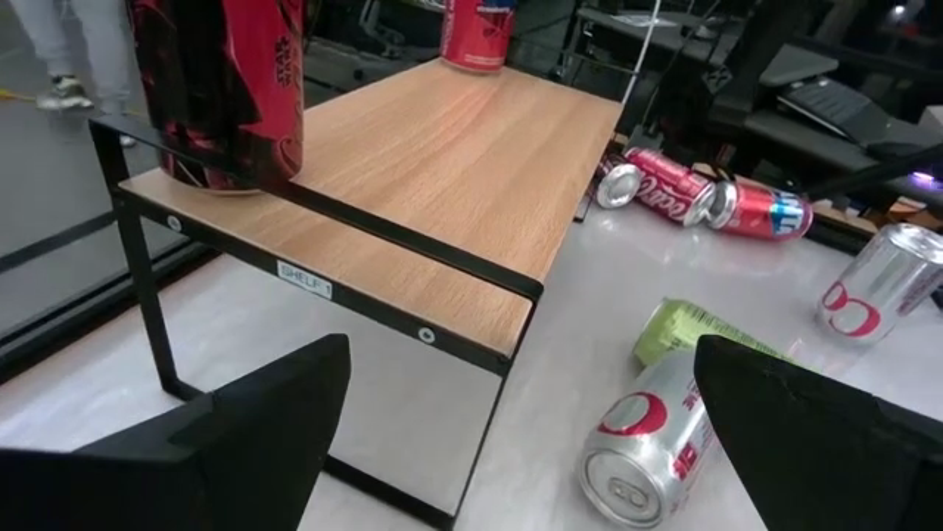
sideways move to the green can near (682, 322): right 149 mm
the green can near (682, 322) depth along approach from the fingertips: 237 mm
the red can near (479, 28) L-R distance from jaws: left 8 mm
